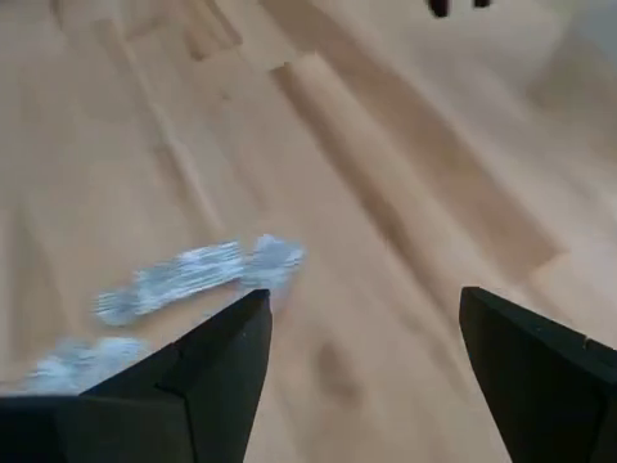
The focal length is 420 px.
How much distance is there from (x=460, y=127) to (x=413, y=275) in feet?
0.39

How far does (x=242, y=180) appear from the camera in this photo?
0.28m

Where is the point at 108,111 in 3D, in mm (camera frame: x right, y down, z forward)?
(-149, -90, 319)

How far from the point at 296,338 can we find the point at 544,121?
226mm

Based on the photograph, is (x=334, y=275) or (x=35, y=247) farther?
(x=35, y=247)

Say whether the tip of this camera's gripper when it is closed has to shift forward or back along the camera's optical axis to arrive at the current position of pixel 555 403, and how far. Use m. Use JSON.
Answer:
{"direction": "back", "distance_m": 0.042}

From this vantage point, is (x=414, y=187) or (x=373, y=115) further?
(x=373, y=115)

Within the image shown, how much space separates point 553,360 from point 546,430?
0.044 ft

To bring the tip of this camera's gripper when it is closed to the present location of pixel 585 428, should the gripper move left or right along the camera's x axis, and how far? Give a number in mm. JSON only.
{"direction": "right", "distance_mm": 24}

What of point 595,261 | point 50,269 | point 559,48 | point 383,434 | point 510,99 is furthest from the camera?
point 559,48

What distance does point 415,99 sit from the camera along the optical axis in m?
0.30

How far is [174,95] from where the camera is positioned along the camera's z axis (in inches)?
12.65

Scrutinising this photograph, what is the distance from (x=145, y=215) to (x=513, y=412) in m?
0.24

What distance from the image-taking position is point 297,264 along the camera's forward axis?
0.25 metres

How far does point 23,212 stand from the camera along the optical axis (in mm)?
281

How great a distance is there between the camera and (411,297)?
0.757 feet

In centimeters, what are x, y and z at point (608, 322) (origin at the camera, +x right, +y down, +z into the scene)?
(16.3, 4.9, 21.4)

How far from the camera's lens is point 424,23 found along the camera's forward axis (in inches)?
13.32

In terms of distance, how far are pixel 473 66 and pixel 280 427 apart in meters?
0.28

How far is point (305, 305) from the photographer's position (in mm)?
235

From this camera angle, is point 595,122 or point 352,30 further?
point 352,30

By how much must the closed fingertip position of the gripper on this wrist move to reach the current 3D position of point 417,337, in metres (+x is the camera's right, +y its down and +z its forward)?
(0.041, 0.038, 0.112)

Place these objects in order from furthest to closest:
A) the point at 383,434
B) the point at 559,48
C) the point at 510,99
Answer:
the point at 559,48, the point at 510,99, the point at 383,434

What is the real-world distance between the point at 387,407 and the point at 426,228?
0.346ft

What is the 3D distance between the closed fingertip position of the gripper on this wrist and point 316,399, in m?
0.12

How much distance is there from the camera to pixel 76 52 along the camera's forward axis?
0.36 m

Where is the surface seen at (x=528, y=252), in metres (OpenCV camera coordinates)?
(0.130, 0.013, 0.237)
